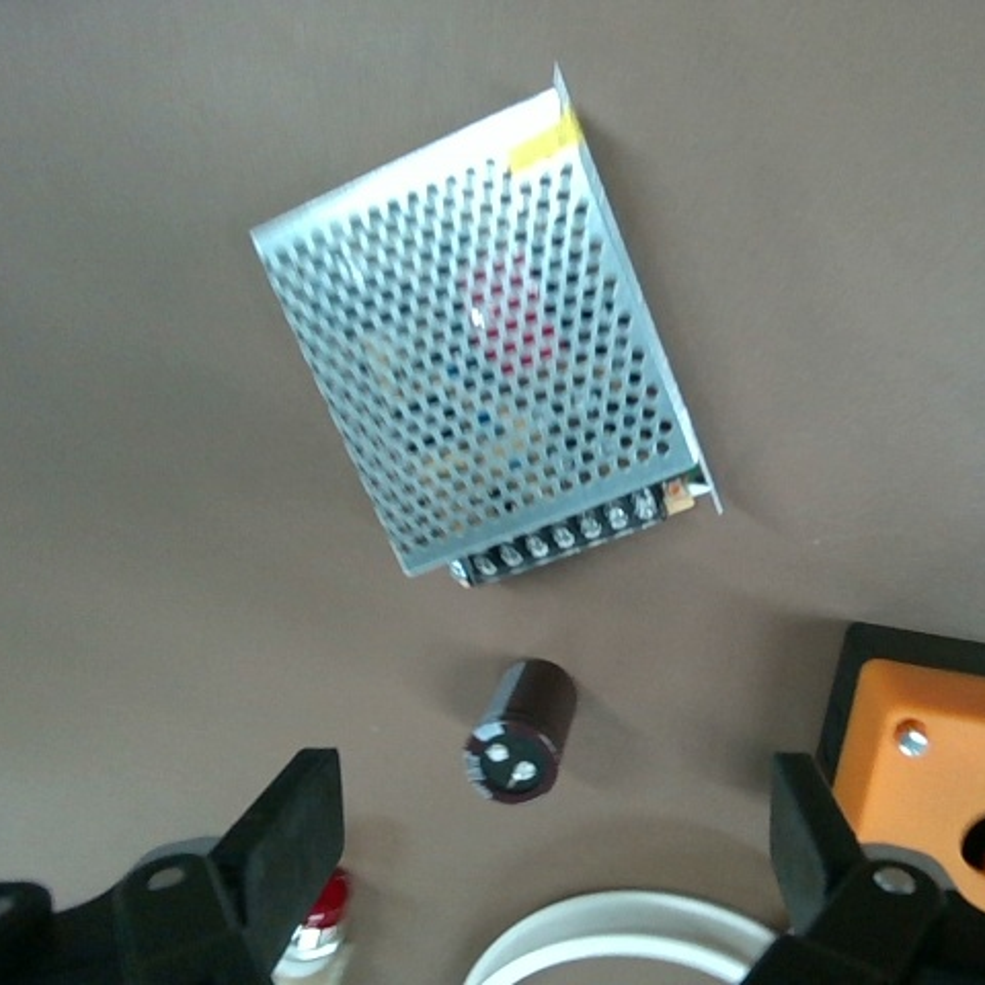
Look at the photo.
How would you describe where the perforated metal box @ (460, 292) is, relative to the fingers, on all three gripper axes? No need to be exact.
0.03 metres left, then 0.11 metres up, then 0.06 metres forward
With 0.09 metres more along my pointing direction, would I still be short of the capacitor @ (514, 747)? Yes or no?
No
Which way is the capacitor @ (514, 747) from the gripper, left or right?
Left
